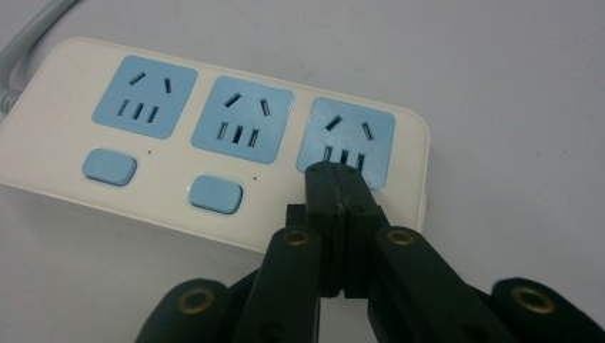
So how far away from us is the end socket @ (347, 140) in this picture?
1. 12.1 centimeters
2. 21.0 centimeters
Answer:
1.
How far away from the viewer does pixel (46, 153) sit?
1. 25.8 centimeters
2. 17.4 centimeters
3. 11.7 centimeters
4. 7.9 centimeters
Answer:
3.
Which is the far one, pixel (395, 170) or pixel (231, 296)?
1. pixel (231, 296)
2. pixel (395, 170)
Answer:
2.
